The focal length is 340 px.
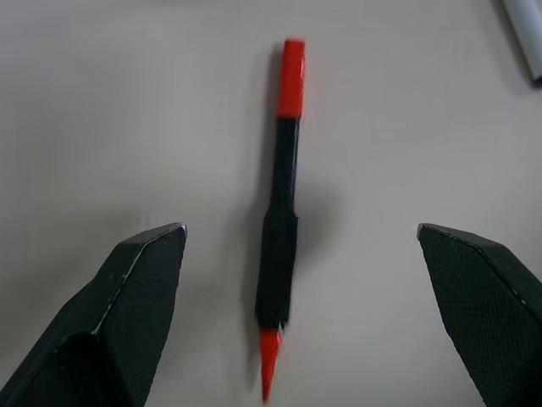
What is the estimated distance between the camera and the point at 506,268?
0.068 m

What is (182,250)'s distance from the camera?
0.325 ft

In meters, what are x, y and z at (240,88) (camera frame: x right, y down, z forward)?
(-0.013, -0.048, 0.136)

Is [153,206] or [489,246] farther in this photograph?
[153,206]

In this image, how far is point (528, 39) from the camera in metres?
0.144

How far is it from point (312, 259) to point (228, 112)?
0.068 meters

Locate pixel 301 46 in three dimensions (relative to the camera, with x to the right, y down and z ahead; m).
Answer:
(0.011, -0.064, 0.133)

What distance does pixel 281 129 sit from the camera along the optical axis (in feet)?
0.433

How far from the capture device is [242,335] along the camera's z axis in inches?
5.06

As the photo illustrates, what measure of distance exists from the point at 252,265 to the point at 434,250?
66 mm

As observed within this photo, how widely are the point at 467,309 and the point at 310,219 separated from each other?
67 millimetres

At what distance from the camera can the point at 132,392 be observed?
0.064m

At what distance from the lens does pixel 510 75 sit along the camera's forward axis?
143 millimetres

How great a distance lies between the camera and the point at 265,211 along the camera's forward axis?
133 millimetres

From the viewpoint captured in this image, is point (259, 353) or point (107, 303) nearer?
point (107, 303)

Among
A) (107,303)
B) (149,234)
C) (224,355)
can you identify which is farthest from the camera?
(224,355)

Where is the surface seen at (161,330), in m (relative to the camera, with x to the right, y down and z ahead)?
(-0.026, 0.030, 0.079)

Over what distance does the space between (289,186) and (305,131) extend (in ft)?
0.080

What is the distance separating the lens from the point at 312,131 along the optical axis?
0.136 meters

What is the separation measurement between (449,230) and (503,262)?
22mm

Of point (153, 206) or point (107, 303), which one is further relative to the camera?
point (153, 206)

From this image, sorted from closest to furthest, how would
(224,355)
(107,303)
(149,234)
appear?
1. (107,303)
2. (149,234)
3. (224,355)

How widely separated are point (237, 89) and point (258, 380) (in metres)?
0.115
